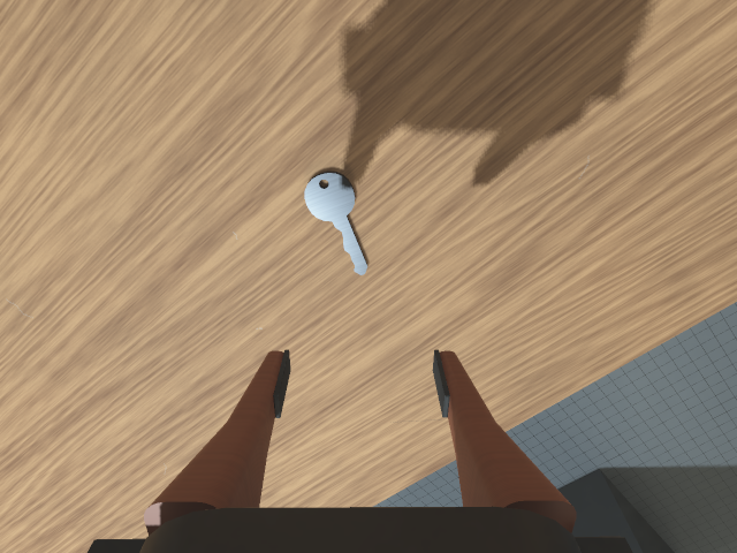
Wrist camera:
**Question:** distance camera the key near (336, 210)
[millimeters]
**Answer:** Around 204 millimeters.

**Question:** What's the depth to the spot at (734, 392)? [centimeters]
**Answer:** Around 102.9 centimeters.

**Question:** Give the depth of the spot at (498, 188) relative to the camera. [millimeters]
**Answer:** Roughly 202 millimeters from the viewpoint.

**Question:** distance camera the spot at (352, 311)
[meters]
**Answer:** The depth is 0.231 meters.

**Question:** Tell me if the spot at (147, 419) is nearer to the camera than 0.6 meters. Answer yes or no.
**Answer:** Yes

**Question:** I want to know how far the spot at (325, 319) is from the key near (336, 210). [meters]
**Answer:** 0.058 meters

